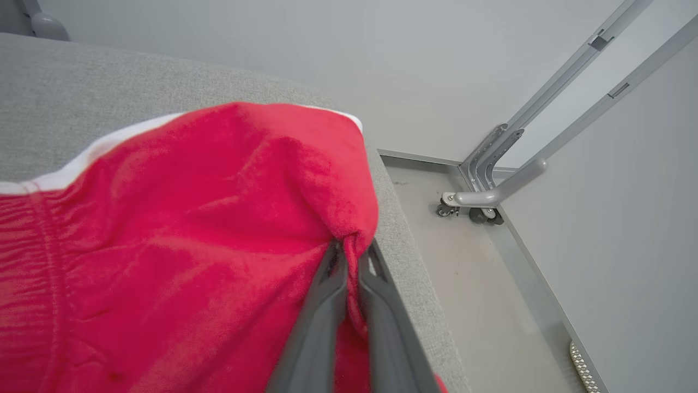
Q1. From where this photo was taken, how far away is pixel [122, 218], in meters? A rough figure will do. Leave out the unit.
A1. 0.14

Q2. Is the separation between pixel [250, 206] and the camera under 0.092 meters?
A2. nope

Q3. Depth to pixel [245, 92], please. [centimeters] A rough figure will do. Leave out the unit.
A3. 23

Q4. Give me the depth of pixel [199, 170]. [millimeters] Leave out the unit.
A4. 149

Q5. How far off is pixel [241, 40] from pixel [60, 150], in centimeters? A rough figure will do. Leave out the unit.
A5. 41

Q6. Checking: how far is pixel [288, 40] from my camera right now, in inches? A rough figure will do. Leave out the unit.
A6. 18

